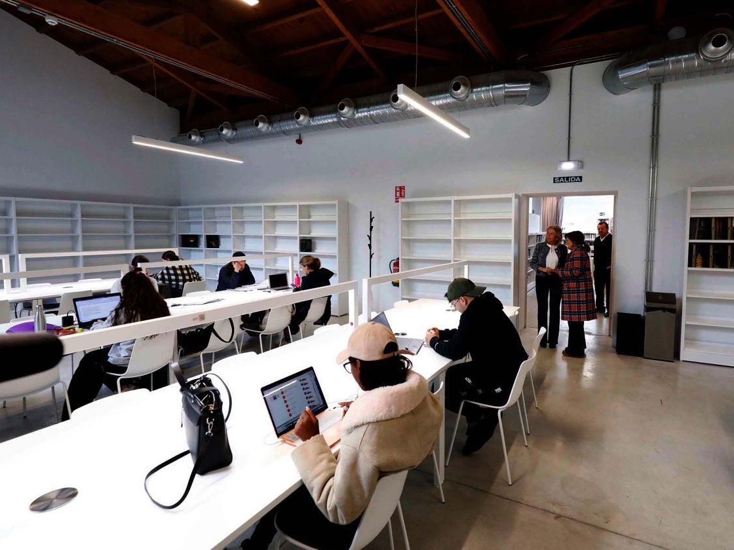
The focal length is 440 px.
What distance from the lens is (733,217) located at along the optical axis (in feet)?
15.7

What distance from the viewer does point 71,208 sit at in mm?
8112

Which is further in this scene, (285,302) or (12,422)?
(12,422)

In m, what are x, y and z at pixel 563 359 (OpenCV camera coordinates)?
(2.22, 0.96, 5.03)

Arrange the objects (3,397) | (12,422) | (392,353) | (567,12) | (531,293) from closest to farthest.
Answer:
1. (392,353)
2. (3,397)
3. (12,422)
4. (567,12)
5. (531,293)

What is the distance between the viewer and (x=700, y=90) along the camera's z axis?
4988 mm

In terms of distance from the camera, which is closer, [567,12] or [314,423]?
[314,423]

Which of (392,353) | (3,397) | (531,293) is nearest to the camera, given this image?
(392,353)

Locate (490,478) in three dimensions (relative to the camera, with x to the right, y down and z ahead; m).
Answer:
(0.77, 1.27, 2.75)

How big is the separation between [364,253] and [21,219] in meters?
5.92

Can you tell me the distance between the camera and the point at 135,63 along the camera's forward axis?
8092 millimetres

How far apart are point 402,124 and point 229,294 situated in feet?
12.4

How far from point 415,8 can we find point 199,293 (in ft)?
13.5

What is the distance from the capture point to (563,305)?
5267mm

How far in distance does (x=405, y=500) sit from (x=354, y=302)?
1.25 metres

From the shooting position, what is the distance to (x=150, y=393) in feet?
7.36

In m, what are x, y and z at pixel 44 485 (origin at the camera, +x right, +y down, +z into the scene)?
(-1.06, 0.69, 1.43)

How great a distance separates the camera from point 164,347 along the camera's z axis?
3.15 metres

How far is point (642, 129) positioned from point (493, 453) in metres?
4.43

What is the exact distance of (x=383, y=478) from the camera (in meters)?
1.45

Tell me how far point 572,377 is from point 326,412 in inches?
132

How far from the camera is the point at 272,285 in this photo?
18.2 ft

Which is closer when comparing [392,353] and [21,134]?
[392,353]
